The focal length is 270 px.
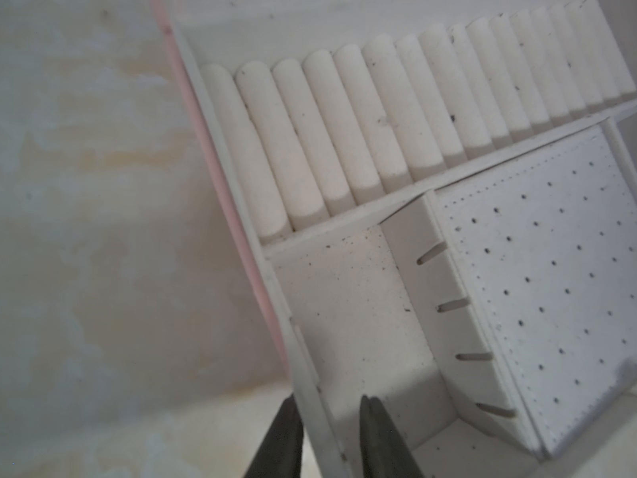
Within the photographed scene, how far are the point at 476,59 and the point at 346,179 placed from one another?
0.277 feet

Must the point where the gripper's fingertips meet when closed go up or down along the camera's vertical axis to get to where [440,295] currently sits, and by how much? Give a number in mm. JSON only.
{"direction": "up", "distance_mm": 33}

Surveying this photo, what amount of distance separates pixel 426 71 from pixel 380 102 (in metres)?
0.027

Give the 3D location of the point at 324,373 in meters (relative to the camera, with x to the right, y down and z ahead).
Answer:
(0.003, 0.056, 0.117)

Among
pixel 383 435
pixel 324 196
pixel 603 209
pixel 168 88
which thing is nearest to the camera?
pixel 383 435

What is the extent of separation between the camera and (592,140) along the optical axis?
128 mm

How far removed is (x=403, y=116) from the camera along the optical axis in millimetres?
110

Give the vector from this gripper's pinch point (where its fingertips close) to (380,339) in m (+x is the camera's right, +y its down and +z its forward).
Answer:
(0.028, -0.011, 0.030)

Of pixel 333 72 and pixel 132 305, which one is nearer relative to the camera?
pixel 333 72

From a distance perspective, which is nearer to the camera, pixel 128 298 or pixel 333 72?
pixel 333 72

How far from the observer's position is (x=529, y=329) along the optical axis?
0.335ft

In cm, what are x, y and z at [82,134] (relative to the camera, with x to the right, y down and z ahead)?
(-11.9, -4.9, 13.9)

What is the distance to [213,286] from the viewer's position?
0.462 ft

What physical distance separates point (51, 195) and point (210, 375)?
4.40 inches

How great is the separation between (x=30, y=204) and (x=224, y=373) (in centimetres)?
11.9

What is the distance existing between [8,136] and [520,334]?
9.51 inches

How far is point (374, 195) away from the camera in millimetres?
101

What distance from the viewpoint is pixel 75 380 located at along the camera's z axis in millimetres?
122

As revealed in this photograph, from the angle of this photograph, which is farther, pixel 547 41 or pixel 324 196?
pixel 547 41

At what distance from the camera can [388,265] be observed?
12.9 centimetres

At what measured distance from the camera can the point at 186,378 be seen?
0.432 feet

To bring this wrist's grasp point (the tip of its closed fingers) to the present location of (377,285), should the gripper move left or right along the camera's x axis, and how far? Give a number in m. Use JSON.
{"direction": "right", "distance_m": 0.026}

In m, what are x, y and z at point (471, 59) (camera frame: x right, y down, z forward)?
(0.068, -0.075, 0.122)

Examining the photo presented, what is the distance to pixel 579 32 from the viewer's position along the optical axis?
0.140 meters

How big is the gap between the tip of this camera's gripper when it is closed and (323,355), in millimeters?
26

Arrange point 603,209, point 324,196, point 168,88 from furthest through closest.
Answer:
point 168,88
point 603,209
point 324,196

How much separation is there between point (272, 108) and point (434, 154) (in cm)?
6.5
